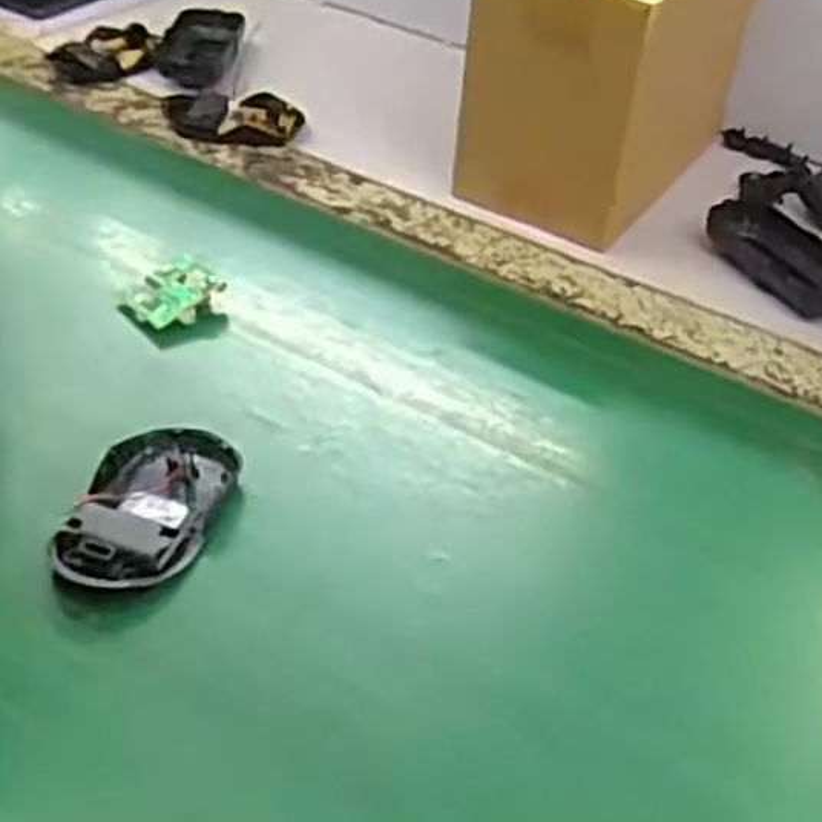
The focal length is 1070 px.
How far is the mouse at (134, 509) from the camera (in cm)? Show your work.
Endpoints: (201, 428), (97, 590)
Physical span ≈ 8.4 cm
Span in the image = √((201 − 97)² + (590 − 428)²) = 193 px
Depth = focal length × physical span / span in the image = 1070 × 8.4 / 193 = 46.6 cm
